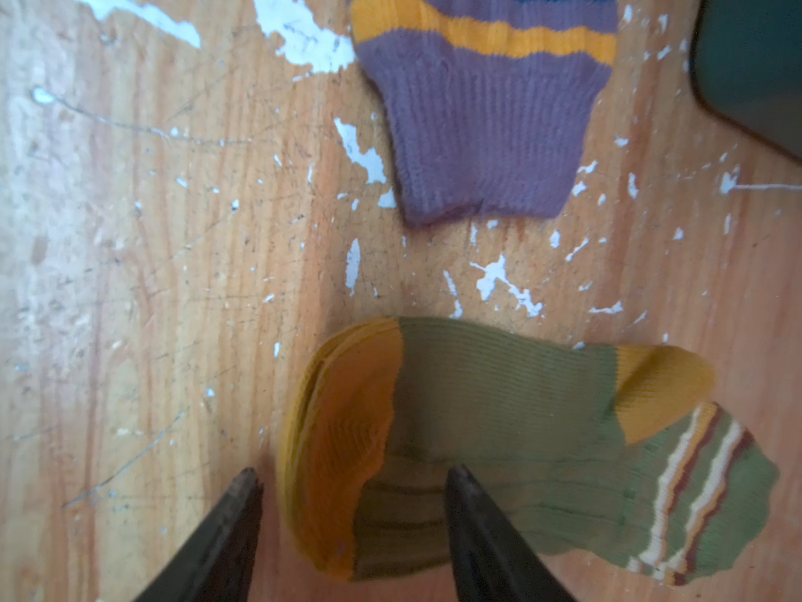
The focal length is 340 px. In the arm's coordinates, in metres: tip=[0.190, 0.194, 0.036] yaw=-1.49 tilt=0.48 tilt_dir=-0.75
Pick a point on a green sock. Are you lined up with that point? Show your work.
Green sock: at (617, 467)
Spot straight below the gripper: (325, 438)
Error right in the picture: about 0.147 m
Error up in the picture: about -0.042 m
Picture right, in the arm's axes = (cos(yaw), sin(yaw)) = (cos(-1.49), sin(-1.49)) = (0.081, -0.997)
Picture up, in the arm's axes = (-sin(yaw), cos(yaw)) = (0.997, 0.081)
Move = error right * picture right + error up * picture up = 0.147 * (0.081, -0.997) + (-0.042) * (0.997, 0.081) = (-0.030, -0.150) m
Target = tip + move = (0.190, 0.194) + (-0.030, -0.150) = (0.160, 0.044) m
Length of the move = sqrt((-0.030)^2 + (-0.150)^2) = 0.153 m
Lined up (within 0.02 m)? 0.153 >= 0.02, so no
